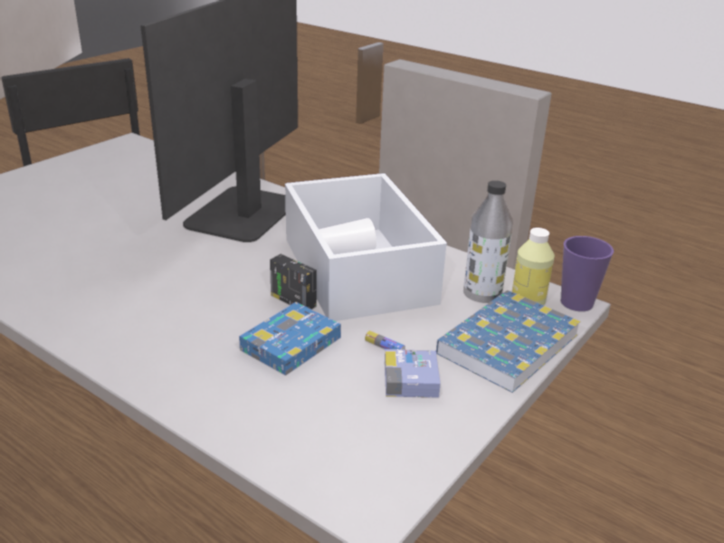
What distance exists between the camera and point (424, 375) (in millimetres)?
1075

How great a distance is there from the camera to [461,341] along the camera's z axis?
1.15 meters

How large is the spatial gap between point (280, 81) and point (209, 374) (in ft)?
2.43

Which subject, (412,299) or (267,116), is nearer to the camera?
(412,299)

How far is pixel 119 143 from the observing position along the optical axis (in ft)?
6.21

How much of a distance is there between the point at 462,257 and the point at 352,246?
22.0 centimetres

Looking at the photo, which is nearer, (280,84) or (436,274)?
(436,274)

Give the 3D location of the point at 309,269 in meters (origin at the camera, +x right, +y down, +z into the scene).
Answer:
(-0.087, -0.004, 1.232)

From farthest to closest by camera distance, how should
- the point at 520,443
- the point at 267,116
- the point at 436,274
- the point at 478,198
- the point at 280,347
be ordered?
the point at 478,198, the point at 520,443, the point at 267,116, the point at 436,274, the point at 280,347

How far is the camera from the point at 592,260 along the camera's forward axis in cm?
121.9

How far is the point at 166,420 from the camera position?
3.328 ft

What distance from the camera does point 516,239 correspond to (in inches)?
113.88

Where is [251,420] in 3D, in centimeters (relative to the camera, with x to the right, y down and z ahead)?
(-15.1, 20.3, 102.0)

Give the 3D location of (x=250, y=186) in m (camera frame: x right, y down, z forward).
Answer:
(-0.225, -0.170, 1.506)

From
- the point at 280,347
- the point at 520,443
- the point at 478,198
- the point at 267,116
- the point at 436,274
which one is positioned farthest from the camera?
the point at 478,198

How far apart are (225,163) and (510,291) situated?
59.7 centimetres

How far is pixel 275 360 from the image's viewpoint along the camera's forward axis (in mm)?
1106

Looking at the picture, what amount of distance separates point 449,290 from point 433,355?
23.8 centimetres

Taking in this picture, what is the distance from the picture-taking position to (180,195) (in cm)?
132.2

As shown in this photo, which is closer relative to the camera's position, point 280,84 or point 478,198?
point 280,84

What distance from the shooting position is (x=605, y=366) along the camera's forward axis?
253.7 centimetres

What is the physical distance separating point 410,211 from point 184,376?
498 mm

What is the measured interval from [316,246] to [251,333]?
0.19 meters
